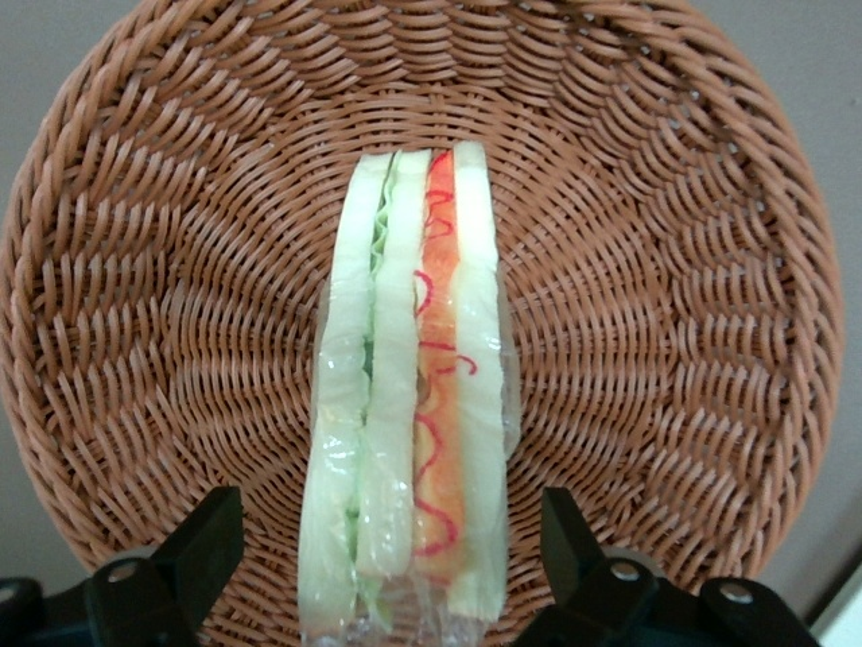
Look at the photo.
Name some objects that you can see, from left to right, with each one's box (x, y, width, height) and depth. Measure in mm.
- brown wicker basket: [0, 0, 842, 646]; 208 mm
- wrapped sandwich: [298, 142, 221, 502]; 117 mm

